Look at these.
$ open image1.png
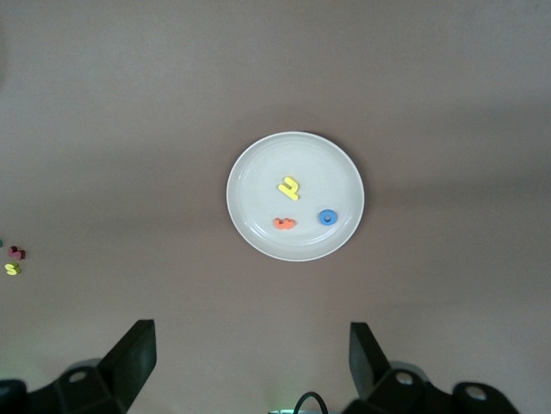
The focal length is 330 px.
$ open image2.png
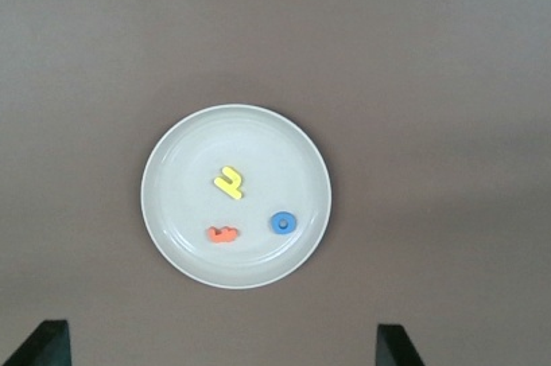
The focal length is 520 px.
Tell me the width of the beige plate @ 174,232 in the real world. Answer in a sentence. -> Edge to edge, the beige plate @ 174,232 spans 200 millimetres.
